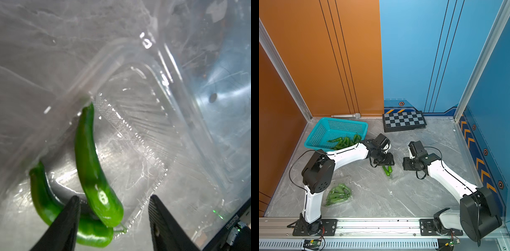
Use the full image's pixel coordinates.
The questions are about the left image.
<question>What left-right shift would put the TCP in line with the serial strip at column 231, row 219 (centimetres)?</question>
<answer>right by 26.3 centimetres</answer>
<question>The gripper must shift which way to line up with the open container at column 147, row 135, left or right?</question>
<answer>right</answer>
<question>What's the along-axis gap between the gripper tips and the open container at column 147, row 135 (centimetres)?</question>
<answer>6.8 centimetres</answer>
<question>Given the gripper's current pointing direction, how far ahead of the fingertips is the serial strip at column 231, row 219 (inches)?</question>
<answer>5.1 inches</answer>
